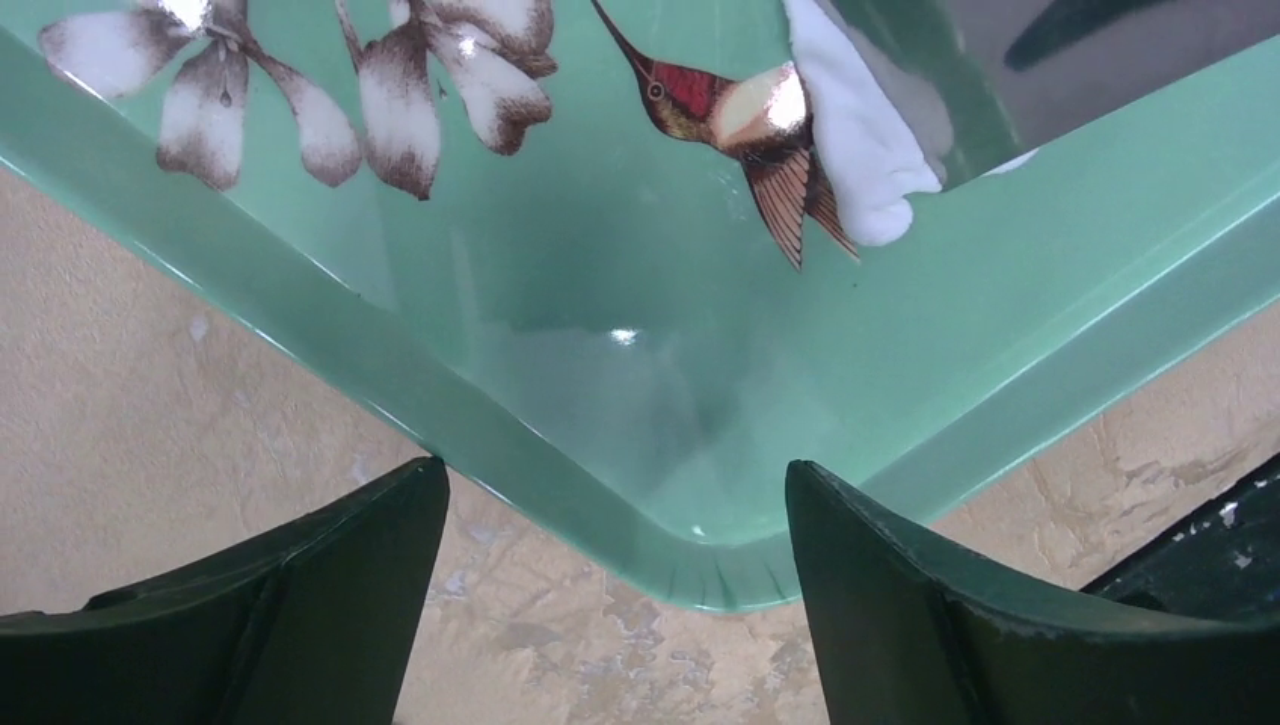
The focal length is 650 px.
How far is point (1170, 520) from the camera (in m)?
0.226
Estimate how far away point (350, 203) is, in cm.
13.2
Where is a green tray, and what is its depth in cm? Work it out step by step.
Location: (566, 316)
Edge pixels: (177, 277), (1210, 338)
Size in the image = sqrt((1210 - 177)**2 + (338 - 277)**2) = 1035 px
Real size ~ 23.7 cm
Depth = focal length * real size / size in the image = 650 * 23.7 / 1035 = 14.9 cm
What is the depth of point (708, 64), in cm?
12.6
